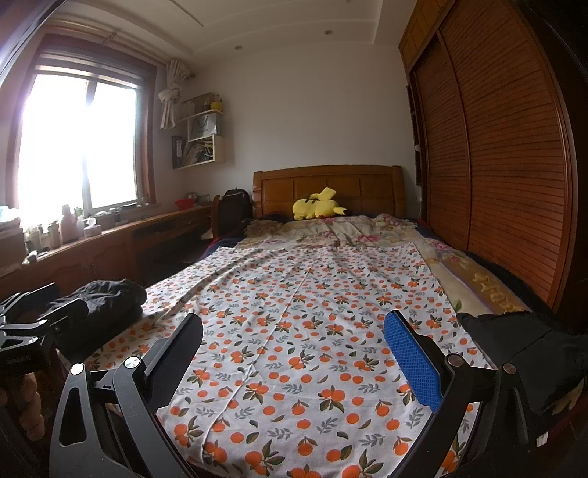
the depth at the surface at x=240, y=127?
~2.15 meters
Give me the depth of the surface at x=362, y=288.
~0.76 meters
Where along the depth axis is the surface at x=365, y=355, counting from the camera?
~0.44 meters
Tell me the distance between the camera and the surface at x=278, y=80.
~1.93 meters
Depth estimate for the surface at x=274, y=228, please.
~1.88 meters
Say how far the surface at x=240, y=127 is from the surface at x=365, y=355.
~2.43 meters
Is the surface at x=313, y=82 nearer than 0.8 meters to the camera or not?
no
